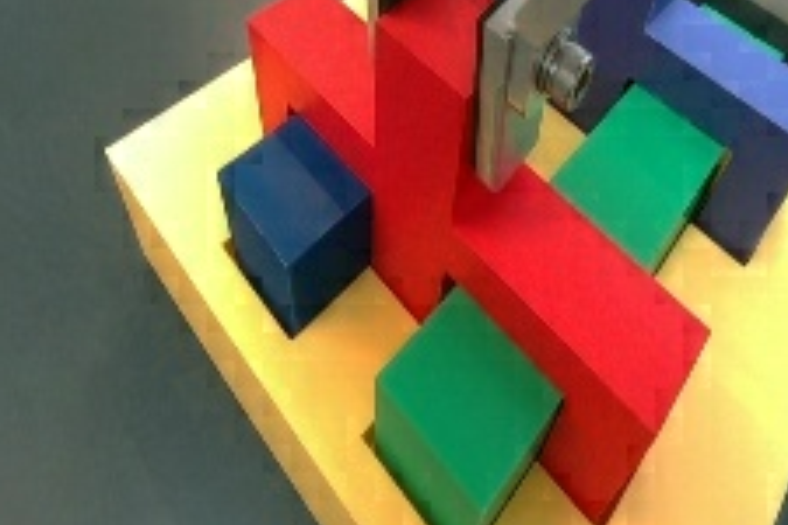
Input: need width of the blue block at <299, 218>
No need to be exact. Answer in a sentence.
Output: I'd put it at 5 centimetres.
